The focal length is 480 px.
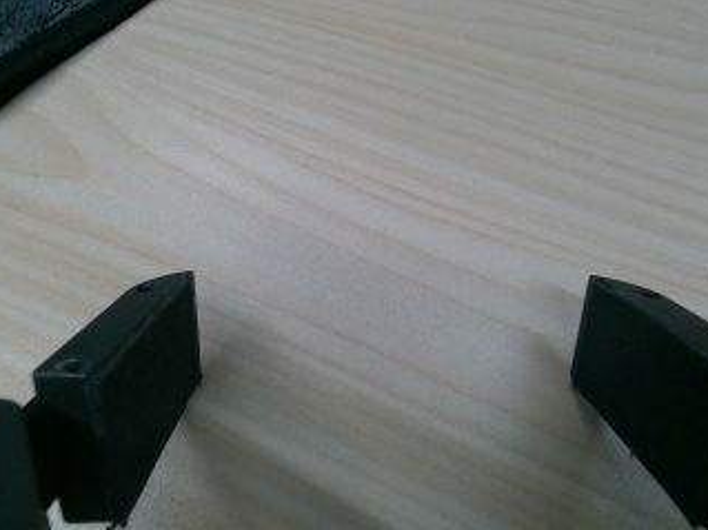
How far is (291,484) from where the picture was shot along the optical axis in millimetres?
92

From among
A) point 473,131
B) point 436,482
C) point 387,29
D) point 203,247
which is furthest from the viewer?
point 387,29

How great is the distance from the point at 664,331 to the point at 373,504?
58mm

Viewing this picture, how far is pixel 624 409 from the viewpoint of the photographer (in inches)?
3.07

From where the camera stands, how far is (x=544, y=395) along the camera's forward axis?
10.2 centimetres

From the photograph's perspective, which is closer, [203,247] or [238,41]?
[203,247]

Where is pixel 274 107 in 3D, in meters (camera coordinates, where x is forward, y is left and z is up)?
(0.140, 0.023, 0.046)

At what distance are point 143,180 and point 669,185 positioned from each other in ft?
0.46

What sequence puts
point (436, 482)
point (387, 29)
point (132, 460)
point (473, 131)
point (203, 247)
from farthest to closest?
point (387, 29)
point (473, 131)
point (203, 247)
point (436, 482)
point (132, 460)

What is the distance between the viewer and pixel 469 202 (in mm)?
125

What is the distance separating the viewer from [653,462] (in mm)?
71

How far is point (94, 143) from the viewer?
0.13 m

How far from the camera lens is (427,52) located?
153 millimetres

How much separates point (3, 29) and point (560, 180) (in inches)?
6.69

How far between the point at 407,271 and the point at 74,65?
12.3 centimetres

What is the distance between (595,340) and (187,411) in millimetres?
79

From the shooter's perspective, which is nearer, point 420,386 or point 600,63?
point 420,386

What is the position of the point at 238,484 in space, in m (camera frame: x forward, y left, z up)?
(0.091, 0.022, -0.042)

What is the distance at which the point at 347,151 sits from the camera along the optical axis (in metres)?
0.13

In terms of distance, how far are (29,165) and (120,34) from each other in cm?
5.7

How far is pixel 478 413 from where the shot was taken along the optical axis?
0.10m

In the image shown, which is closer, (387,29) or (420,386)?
(420,386)

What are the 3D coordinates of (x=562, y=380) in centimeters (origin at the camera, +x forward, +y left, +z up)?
(10.4, -4.4, -2.5)
